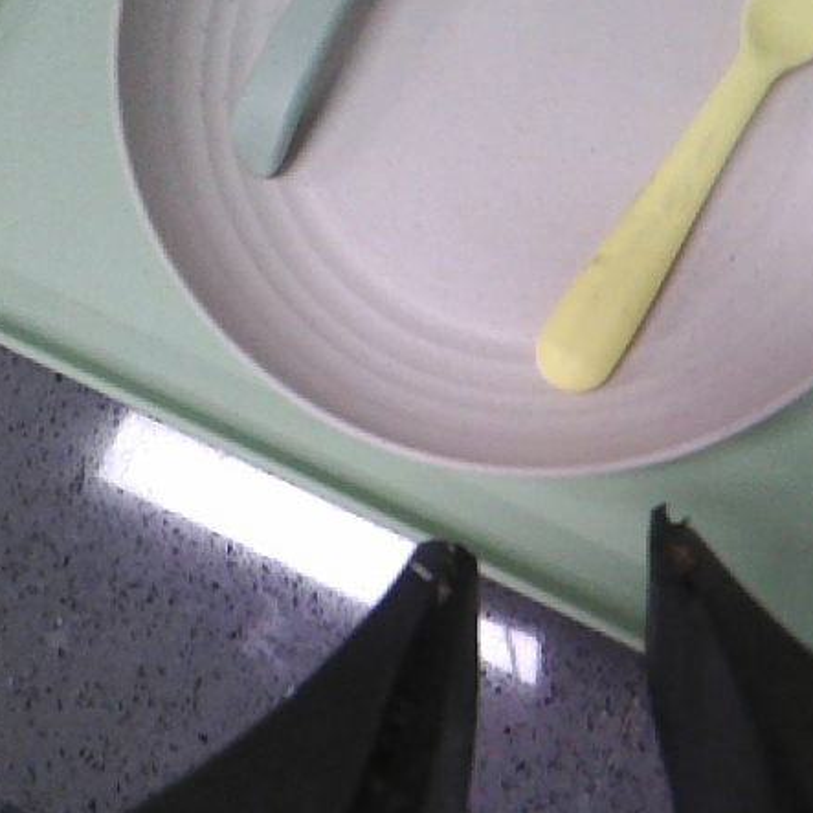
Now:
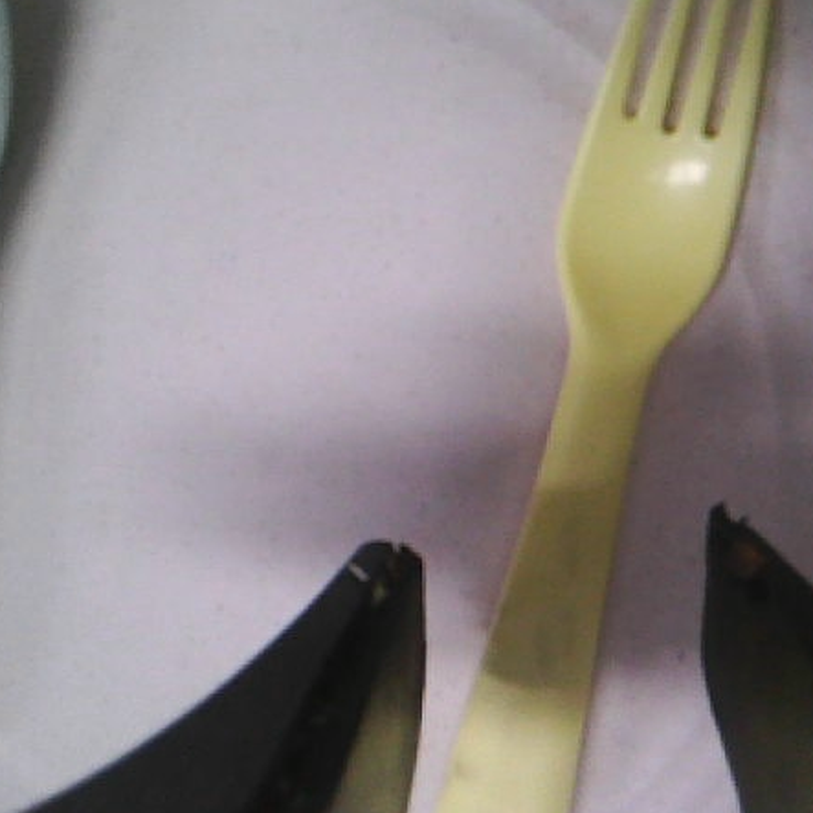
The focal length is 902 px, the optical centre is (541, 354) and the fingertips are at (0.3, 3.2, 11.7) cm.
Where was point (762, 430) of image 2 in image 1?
out of view
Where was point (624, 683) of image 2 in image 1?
[696, 263]
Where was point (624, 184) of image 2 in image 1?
out of view
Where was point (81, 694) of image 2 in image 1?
[381, 172]
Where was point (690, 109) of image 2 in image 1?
out of view
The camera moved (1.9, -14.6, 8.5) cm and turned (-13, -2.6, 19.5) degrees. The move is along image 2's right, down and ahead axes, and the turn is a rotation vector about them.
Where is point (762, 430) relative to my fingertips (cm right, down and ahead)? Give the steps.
Same point in image 1: out of view, so can't triangulate
Depth ≈ 14.1 cm
Right of the camera = (x − centre x) × depth / focal length = (762 − 541) × 14.1 / 902 = 3.5 cm
Down from the camera = (y − centre y) × depth / focal length = (430 − 354) × 14.1 / 902 = 1.2 cm
From the fingertips = (right, down, depth) − fingertips = (3.5, 1.2, 14.1) − (0.3, 3.2, 11.7) = (3.2, -2.0, 2.4) cm
Between the fingers? no
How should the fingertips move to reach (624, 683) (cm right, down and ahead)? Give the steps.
Same point in image 1: (696, 263)
Lens distortion: small
With the camera's turn undone = (696, 263) rotated by (13, 2.6, -19.5) degrees = (670, -8)
Parallax in y = -8 − 683 = -691 px
Pixels from centre = -8 − 354 = -362 px
Depth = (focal length × move down − pixels from centre × move ahead) / parallax = (902 × (-14.6) − (-362) × 8.5) / (-691) = (-13169.2 − (-3077)) / (-691) = -10092.2 / (-691) = 14.6 cm
Right of the camera = (x − centre x) × depth / focal length = (624 − 541) × 14.6 / 902 = 1.3 cm
Down from the camera = (y − centre y) × depth / focal length = (683 − 354) × 14.6 / 902 = 5.3 cm
From the fingertips = (right, down, depth) − fingertips = (1.3, 5.3, 14.6) − (0.3, 3.2, 11.7) = (1.0, 2.1, 2.9) cm
Between the fingers? no
